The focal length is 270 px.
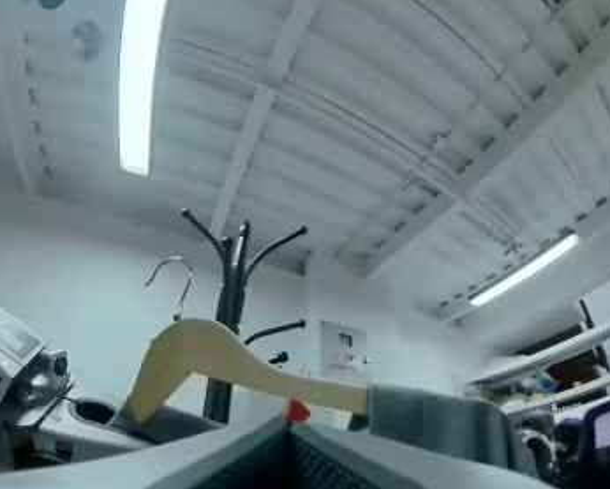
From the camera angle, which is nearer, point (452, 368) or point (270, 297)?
point (270, 297)

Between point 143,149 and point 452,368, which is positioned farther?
point 452,368

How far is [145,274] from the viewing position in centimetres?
179.1

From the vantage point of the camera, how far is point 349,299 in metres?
2.31

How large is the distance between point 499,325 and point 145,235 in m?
3.98

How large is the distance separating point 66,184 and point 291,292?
227.3 centimetres

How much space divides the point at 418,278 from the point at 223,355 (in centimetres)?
291.2

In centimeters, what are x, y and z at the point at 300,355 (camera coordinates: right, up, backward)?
(-2.8, -85.5, -193.2)

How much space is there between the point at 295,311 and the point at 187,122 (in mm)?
1630

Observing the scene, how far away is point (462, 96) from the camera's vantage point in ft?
4.67

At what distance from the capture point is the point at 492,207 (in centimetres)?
201.4

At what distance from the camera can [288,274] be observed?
2408 mm

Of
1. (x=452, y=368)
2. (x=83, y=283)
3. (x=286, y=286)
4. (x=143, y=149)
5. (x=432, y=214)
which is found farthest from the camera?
(x=452, y=368)

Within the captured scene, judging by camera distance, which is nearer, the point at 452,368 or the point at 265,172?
the point at 265,172

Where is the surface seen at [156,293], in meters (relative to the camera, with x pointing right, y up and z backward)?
(-1.082, -0.335, -1.738)

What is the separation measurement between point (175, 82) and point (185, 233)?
3.982 feet

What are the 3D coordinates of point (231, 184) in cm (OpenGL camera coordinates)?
(-49.1, 41.6, -177.7)

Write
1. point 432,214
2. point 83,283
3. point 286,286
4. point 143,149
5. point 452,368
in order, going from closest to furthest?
1. point 143,149
2. point 83,283
3. point 432,214
4. point 286,286
5. point 452,368

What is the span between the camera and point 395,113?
1561 millimetres

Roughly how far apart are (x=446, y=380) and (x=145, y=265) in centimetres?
318.3

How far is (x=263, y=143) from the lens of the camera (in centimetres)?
174.1

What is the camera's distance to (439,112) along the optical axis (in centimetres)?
151.9

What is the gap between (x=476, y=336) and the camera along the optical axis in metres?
3.07
